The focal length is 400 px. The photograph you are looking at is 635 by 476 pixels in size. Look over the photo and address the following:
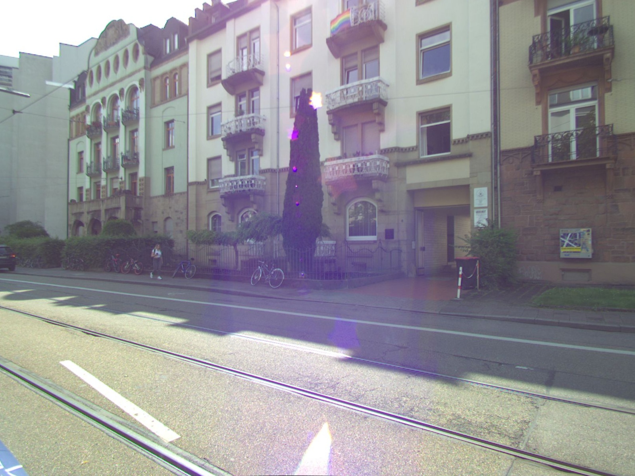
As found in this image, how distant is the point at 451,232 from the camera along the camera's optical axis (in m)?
24.1

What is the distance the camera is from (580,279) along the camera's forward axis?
14693mm

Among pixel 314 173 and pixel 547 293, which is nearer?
pixel 547 293

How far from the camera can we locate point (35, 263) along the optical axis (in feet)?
93.1

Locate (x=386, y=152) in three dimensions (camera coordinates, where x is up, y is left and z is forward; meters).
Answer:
(3.87, -3.18, 18.54)

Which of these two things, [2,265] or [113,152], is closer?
[2,265]

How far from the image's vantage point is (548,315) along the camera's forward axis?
901cm

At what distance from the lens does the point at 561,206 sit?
14.9m

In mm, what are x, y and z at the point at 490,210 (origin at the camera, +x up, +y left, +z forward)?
(1056, -6797, 16062)

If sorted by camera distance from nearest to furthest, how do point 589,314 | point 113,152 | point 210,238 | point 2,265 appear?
1. point 589,314
2. point 210,238
3. point 2,265
4. point 113,152

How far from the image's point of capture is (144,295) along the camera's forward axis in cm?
1277

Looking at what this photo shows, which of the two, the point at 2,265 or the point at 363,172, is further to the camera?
the point at 2,265

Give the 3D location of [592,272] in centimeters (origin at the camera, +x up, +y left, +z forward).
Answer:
(-117, -956, 1439)

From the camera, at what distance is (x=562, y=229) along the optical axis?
14.6m

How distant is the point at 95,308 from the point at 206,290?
4759 millimetres

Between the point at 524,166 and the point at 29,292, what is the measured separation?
18741mm

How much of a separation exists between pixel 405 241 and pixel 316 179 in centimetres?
544

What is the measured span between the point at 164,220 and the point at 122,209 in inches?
129

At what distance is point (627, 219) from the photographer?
45.4ft

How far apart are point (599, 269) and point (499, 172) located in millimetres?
4740

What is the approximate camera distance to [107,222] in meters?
30.4

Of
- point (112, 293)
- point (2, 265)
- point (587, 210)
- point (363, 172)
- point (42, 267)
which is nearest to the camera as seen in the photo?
point (112, 293)

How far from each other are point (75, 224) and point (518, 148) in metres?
34.5
